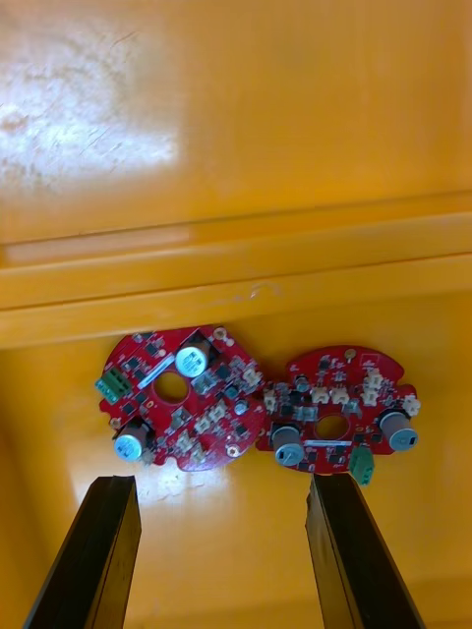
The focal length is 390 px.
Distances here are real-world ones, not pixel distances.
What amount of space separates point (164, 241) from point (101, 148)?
0.069m

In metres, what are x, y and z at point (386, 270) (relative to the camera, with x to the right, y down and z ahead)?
(0.060, -0.013, 0.144)

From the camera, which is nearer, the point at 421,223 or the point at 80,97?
the point at 421,223

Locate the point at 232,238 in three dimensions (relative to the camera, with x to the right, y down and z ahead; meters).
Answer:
(0.002, -0.025, 0.146)

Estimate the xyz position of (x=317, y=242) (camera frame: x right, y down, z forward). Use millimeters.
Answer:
(33, -23, 140)

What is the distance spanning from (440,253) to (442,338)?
0.097 meters

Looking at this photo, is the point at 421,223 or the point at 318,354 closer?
the point at 421,223

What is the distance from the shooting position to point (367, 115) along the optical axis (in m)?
0.189

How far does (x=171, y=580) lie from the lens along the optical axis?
26.0 centimetres

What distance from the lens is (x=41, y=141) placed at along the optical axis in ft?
0.605

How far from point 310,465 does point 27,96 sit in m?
0.251

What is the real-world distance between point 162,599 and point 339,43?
1.152 feet

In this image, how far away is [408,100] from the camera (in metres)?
0.188

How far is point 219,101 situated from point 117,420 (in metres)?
0.179

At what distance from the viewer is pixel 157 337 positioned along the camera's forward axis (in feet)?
0.677

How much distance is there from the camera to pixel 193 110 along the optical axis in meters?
0.184

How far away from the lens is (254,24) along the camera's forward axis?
0.176 metres

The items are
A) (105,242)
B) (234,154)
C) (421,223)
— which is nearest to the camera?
(421,223)

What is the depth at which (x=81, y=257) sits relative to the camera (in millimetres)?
143

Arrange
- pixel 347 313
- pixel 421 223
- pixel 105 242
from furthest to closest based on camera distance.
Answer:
1. pixel 347 313
2. pixel 105 242
3. pixel 421 223

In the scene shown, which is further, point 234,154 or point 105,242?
point 234,154

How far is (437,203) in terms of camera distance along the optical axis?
176mm

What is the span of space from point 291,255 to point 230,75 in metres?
0.101
